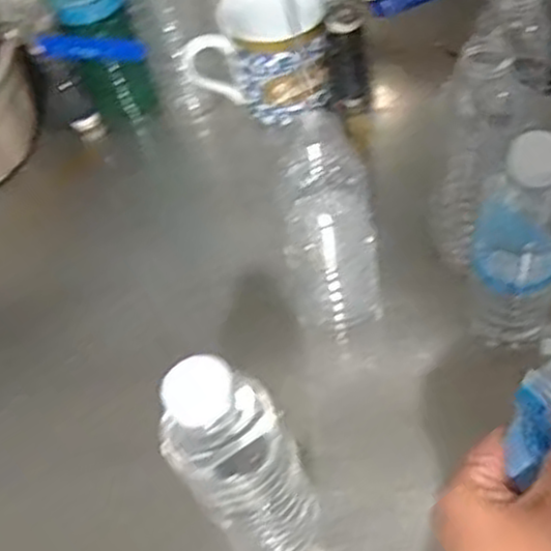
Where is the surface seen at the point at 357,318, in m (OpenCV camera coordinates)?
(0.064, 0.033, 0.603)

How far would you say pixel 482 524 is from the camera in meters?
0.34

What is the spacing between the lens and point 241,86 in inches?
28.23

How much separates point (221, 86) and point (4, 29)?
17.7cm

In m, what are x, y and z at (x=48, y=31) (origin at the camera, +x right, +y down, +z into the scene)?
(-0.175, -0.191, 0.646)

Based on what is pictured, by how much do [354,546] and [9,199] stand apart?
46.0 cm

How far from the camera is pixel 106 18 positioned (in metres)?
0.69

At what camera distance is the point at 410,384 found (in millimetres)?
558

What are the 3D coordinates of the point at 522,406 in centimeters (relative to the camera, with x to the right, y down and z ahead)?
(12.1, 6.5, 37.6)

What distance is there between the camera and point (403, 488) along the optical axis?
53.2 cm

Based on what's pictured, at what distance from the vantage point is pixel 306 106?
0.72 metres

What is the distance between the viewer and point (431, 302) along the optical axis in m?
0.61

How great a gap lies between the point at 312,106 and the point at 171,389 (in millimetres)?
408

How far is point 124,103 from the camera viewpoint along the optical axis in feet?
2.50

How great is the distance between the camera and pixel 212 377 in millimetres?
378

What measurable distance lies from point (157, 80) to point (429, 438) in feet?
1.34
